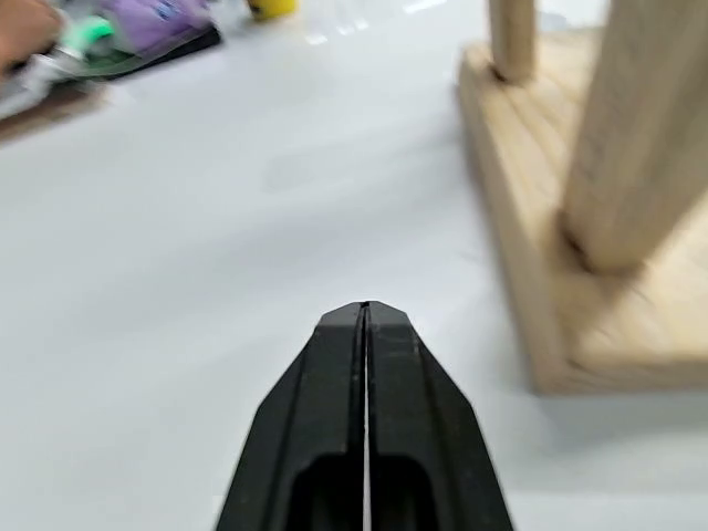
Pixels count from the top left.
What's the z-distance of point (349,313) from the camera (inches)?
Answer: 3 inches.
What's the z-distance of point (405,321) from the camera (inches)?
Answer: 3 inches.
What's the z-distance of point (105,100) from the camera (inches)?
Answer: 16 inches.
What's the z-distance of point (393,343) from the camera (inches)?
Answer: 3 inches.
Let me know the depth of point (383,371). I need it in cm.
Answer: It's about 7 centimetres away.
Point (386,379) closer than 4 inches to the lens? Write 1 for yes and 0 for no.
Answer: 1
